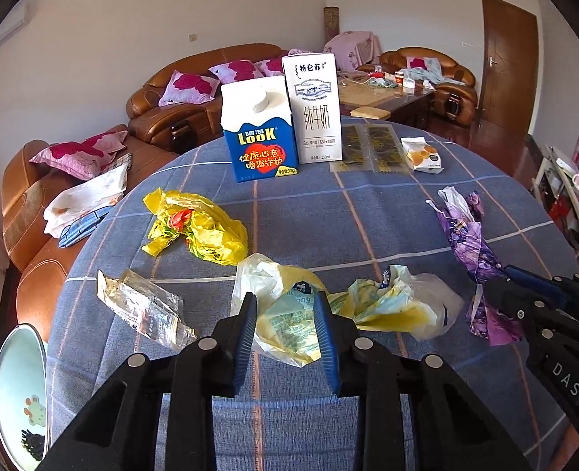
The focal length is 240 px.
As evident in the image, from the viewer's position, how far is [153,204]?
18.1 cm

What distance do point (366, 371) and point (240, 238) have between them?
4.86 inches

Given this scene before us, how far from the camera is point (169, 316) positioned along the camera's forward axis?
0.420ft

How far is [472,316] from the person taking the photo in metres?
0.121

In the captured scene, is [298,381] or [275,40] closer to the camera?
[298,381]

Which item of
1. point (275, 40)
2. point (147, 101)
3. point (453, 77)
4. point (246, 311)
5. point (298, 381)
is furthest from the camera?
point (275, 40)

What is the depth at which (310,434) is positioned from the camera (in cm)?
9.4

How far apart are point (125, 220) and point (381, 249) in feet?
0.892

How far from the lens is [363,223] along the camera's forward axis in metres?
0.200

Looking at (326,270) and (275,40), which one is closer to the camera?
(326,270)

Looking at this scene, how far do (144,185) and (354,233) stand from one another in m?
0.275

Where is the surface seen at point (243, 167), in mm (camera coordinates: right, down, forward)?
(-51, -75, 256)

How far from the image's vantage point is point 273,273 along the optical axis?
115mm

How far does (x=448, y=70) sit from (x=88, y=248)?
3.593 m

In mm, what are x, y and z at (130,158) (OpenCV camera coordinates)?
(-866, -430, 1048)

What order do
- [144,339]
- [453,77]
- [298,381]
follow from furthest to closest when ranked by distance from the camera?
[453,77] > [144,339] > [298,381]

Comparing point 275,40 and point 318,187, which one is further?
point 275,40

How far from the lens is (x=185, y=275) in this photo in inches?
7.01

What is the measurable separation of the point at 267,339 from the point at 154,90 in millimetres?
2377

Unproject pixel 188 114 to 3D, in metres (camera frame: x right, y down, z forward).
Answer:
(-0.727, -0.879, 1.462)

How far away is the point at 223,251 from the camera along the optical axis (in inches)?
5.86

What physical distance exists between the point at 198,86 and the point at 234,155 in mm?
1986

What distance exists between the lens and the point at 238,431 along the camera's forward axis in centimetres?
9.7
